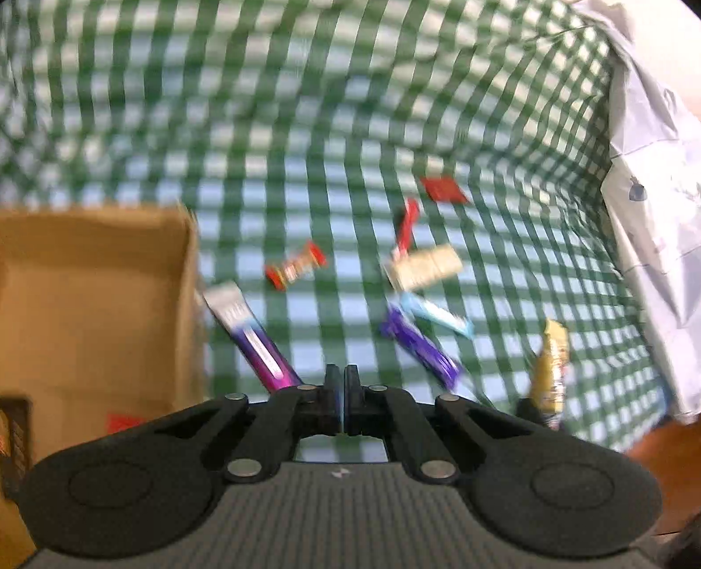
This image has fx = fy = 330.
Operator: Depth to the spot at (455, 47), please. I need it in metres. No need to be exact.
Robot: The depth is 0.41 metres.
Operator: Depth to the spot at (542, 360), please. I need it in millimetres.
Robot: The spot at (542, 360) sits about 208 millimetres away.
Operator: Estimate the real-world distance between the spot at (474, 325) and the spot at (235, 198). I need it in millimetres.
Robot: It comes to 370 millimetres.
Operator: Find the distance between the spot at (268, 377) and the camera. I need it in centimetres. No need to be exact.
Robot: Estimated at 32 centimetres.
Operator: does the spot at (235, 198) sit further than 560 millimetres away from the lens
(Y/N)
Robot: N
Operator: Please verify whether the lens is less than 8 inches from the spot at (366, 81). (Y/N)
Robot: N
